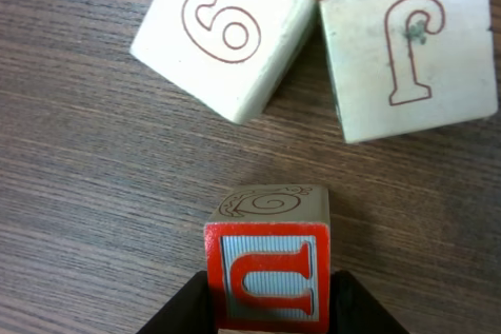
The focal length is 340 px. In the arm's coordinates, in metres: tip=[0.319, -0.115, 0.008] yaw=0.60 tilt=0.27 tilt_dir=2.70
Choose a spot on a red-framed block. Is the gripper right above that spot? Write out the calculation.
Red-framed block: pixel (266, 261)
Where the gripper would land: (272, 289)
Error right in the picture ≈ 0.000 m
Error up in the picture ≈ 0.014 m
Picture right, in the arm's axes = (cos(yaw), sin(yaw)) = (cos(0.60), sin(0.60)) = (0.825, 0.565)
Picture up, in the arm's axes = (-sin(yaw), cos(yaw)) = (-0.565, 0.825)
Move = error right * picture right + error up * picture up = 0.000 * (0.825, 0.565) + 0.014 * (-0.565, 0.825) = (-0.008, 0.012) m
Target = tip + move = (0.319, -0.115) + (-0.008, 0.012) = (0.311, -0.103) m
Distance to move = sqrt((-0.008)^2 + 0.012^2) = 0.014 m
Lined up (within 0.02 m)? 0.014 < 0.02, so yes
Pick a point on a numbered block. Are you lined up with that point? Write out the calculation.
Numbered block: pixel (224, 41)
Where the gripper would land: (272, 289)
Error right in the picture ≈ -0.009 m
Error up in the picture ≈ 0.063 m
Picture right, in the arm's axes = (cos(yaw), sin(yaw)) = (cos(0.60), sin(0.60)) = (0.825, 0.565)
Picture up, in the arm's axes = (-sin(yaw), cos(yaw)) = (-0.565, 0.825)
Move = error right * picture right + error up * picture up = -0.009 * (0.825, 0.565) + 0.063 * (-0.565, 0.825) = (-0.043, 0.047) m
Target = tip + move = (0.319, -0.115) + (-0.043, 0.047) = (0.276, -0.068) m
Distance to move = sqrt((-0.043)^2 + 0.047^2) = 0.064 m
Lined up (within 0.02 m)? 0.064 >= 0.02, so no
